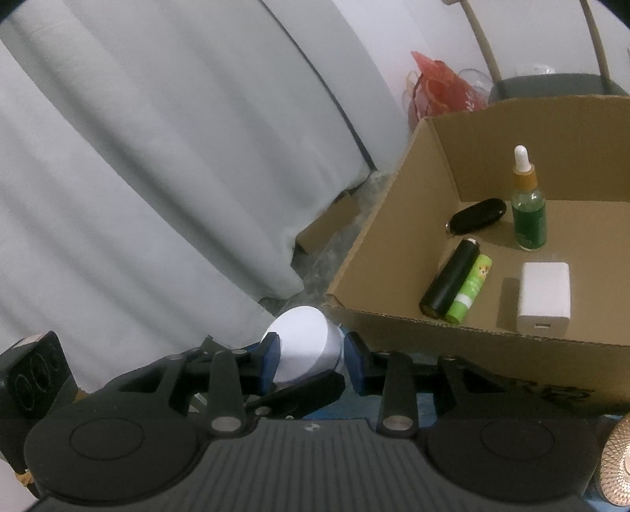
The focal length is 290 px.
Would you say the box near 393,251 lies more than 3 inches from where the camera is? True or false?
True
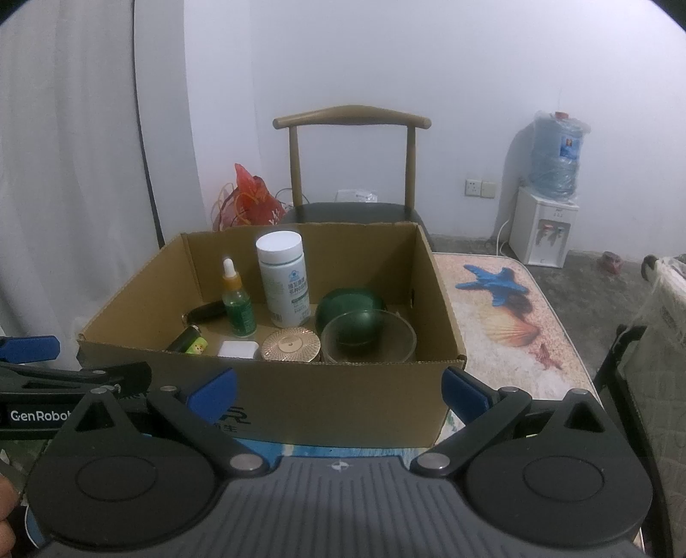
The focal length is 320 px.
Would you say the printed table cover near 506,318 lies more than 10 inches from where the camera is? True or false?
True
